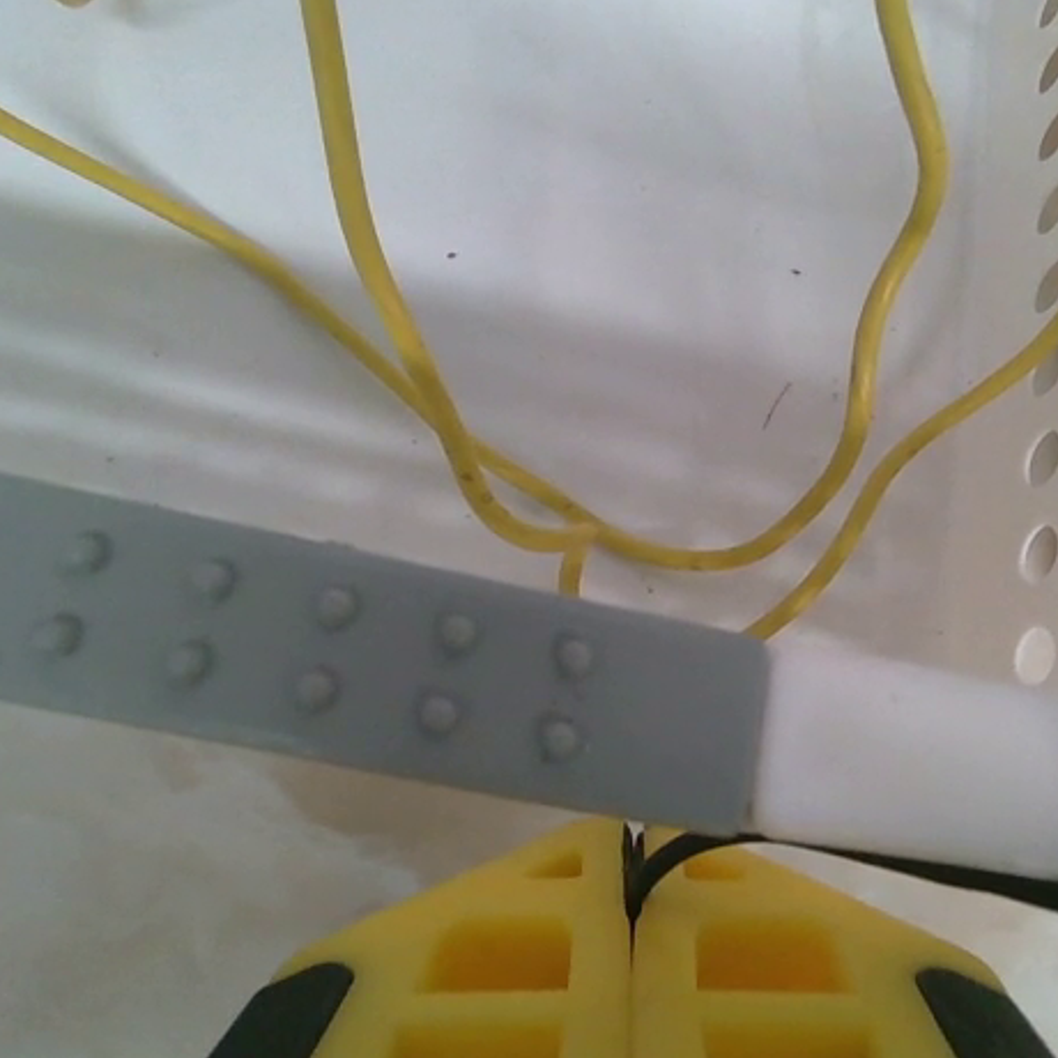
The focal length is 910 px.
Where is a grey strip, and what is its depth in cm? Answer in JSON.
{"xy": [143, 615], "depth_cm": 4.7}
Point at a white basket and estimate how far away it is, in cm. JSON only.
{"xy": [638, 187], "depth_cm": 15.6}
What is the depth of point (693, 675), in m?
0.050
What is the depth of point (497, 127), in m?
0.155
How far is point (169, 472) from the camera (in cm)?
13.0
